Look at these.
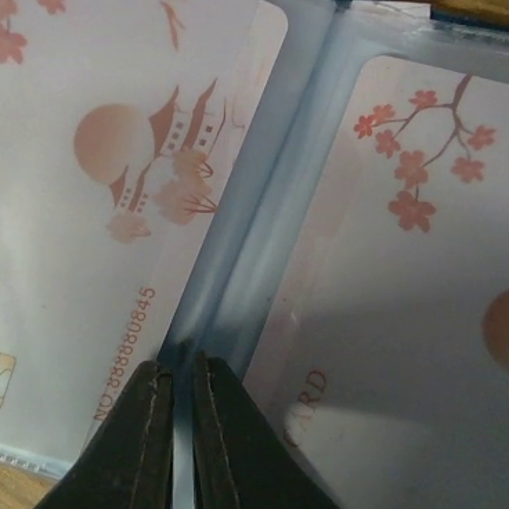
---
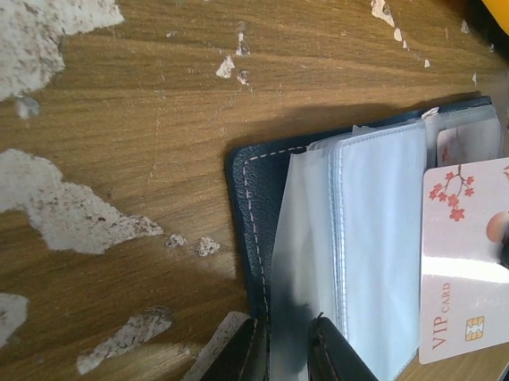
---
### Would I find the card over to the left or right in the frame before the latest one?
left

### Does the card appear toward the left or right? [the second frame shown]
right

